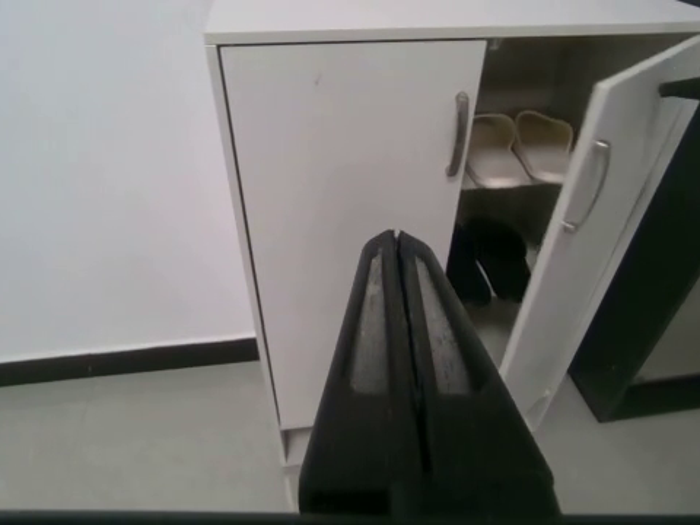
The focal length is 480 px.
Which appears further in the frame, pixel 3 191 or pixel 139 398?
pixel 139 398

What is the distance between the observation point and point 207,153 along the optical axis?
27.96 inches

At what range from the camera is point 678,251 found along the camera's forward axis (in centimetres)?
68.1

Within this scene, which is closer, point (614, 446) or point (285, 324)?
point (285, 324)

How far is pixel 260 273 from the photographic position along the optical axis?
51.2 cm

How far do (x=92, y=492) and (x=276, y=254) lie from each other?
613 millimetres

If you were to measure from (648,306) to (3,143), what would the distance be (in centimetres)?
98.5

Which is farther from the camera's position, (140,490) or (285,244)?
(140,490)

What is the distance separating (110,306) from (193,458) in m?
0.310

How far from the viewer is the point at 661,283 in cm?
72.0

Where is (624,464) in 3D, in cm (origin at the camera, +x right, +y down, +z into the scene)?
(50.3, 37.0, 85.7)

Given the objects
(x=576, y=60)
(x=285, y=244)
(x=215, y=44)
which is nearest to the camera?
(x=215, y=44)

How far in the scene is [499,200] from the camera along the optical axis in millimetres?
838

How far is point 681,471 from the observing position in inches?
33.45

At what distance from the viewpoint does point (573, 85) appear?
0.669 meters

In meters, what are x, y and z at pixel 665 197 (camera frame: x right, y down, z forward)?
(0.466, -0.096, 0.696)

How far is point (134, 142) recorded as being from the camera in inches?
26.94

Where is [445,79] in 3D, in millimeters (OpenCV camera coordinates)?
(83, -160, 417)

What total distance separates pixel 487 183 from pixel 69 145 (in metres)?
0.572

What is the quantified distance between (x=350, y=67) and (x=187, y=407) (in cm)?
75.0

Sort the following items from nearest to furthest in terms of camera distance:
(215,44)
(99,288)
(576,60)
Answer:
1. (215,44)
2. (576,60)
3. (99,288)

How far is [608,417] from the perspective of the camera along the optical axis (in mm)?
888

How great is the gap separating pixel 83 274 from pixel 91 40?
1.279 ft
